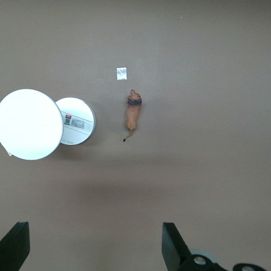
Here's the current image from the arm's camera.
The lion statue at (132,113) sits 15.6 in from the gripper's fingertips.
